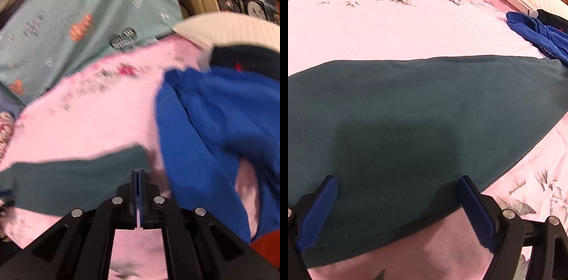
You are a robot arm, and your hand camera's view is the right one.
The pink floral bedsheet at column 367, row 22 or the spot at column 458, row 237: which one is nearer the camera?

The spot at column 458, row 237

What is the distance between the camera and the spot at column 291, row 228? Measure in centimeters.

5 cm

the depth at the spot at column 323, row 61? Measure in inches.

7 in

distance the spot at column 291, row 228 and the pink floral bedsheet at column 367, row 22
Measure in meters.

0.30 m

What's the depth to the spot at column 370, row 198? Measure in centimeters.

11 cm

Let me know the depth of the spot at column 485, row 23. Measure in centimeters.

33 cm

